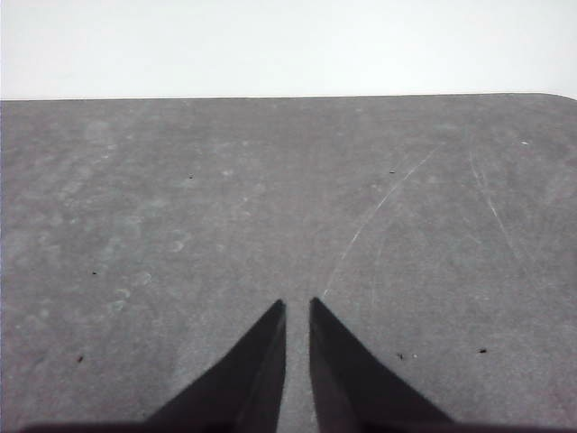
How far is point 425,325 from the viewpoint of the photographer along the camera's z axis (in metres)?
0.276

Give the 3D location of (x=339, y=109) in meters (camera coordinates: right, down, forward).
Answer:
(0.070, -0.169, 0.649)

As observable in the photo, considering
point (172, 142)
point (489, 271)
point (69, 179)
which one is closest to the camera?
point (489, 271)

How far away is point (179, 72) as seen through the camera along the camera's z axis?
25.86 inches

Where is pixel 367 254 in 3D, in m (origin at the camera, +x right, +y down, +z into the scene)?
(0.060, 0.033, 0.339)

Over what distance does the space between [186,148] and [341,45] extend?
307 mm

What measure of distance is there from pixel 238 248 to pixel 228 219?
0.151ft

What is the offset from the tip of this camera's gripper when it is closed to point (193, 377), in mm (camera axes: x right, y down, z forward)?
(-61, 66, 118)

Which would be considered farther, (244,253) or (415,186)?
(415,186)

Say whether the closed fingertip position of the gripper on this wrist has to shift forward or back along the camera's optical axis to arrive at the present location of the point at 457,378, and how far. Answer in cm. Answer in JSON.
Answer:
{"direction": "forward", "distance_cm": 11.8}

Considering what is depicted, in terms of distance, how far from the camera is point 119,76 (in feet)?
2.154

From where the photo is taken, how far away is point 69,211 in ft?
1.287

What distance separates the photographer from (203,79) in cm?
66.5

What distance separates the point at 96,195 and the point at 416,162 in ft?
1.173

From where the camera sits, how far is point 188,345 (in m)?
0.260

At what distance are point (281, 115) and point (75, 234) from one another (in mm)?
360

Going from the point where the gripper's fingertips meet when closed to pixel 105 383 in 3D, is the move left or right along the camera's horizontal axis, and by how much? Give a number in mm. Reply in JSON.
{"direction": "left", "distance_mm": 112}

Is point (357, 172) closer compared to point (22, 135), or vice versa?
point (357, 172)

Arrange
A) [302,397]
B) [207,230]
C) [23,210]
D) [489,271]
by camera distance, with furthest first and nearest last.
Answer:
1. [23,210]
2. [207,230]
3. [489,271]
4. [302,397]

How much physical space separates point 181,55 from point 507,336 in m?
0.592

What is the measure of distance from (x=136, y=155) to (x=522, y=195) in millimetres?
439

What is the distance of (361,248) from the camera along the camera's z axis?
346mm

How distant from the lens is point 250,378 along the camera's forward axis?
79 mm

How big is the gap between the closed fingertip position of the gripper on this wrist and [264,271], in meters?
0.199

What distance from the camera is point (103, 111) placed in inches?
24.94

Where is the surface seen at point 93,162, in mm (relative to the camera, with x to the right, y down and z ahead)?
(-239, -62, 482)

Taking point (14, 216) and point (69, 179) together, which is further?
point (69, 179)
